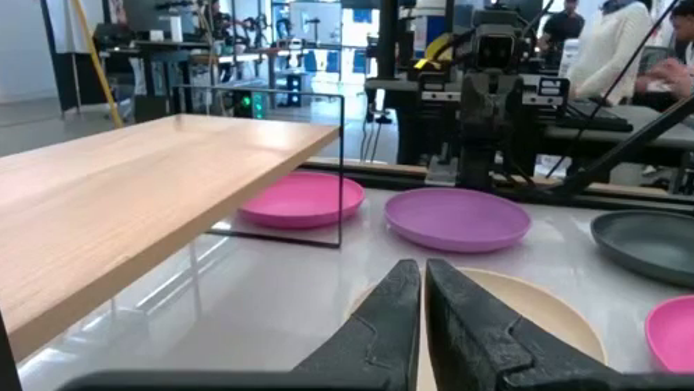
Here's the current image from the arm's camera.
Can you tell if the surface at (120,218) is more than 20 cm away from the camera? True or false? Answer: true
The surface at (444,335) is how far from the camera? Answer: 8.1 cm
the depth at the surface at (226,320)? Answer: 40.7 cm
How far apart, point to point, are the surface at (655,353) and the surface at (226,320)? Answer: 35.6 cm
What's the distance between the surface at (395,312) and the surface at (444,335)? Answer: 1.3 cm
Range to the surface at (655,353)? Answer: 33.0 cm
